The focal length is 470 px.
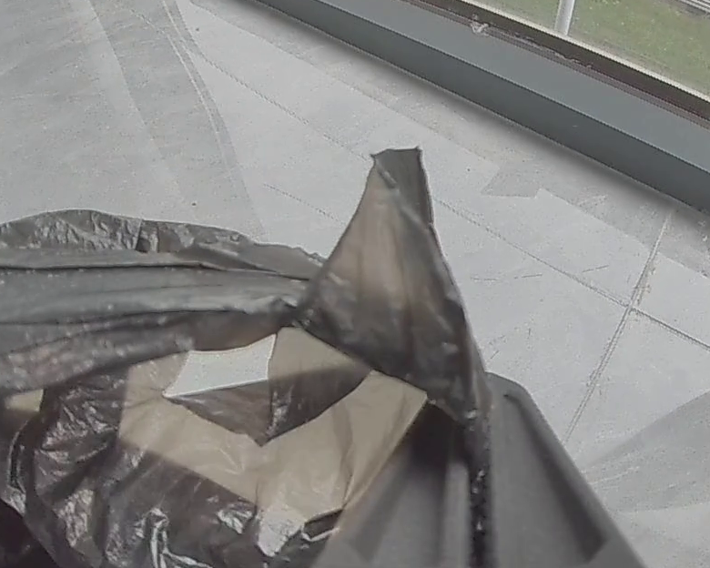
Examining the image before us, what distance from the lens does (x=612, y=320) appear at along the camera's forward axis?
309 millimetres

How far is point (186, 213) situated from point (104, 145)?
0.476 feet

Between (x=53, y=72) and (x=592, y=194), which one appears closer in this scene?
(x=592, y=194)

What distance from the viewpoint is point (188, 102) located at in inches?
18.68

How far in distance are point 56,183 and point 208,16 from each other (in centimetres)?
28.7

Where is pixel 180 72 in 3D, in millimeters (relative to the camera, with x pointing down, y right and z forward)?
(-226, -209, 502)

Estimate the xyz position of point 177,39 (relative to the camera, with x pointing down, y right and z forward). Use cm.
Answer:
(-28.6, -23.5, 53.4)

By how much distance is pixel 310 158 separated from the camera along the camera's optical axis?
416mm

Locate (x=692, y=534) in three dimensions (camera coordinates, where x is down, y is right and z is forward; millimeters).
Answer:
(171, 192, 243)

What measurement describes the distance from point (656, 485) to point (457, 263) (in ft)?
0.67

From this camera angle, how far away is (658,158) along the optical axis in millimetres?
320

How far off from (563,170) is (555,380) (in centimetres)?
18.0

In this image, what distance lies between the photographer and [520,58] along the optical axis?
0.38 m

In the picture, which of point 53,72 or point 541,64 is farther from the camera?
point 53,72

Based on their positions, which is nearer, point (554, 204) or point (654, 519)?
point (654, 519)

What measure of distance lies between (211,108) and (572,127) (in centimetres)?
35.6

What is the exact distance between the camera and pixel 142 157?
445mm

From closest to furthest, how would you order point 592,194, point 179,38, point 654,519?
point 654,519 < point 592,194 < point 179,38

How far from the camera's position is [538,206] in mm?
358

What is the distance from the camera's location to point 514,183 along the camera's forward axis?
372 mm

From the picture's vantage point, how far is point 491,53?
388 mm

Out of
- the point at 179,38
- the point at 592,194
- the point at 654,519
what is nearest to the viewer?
the point at 654,519

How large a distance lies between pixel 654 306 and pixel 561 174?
0.14m
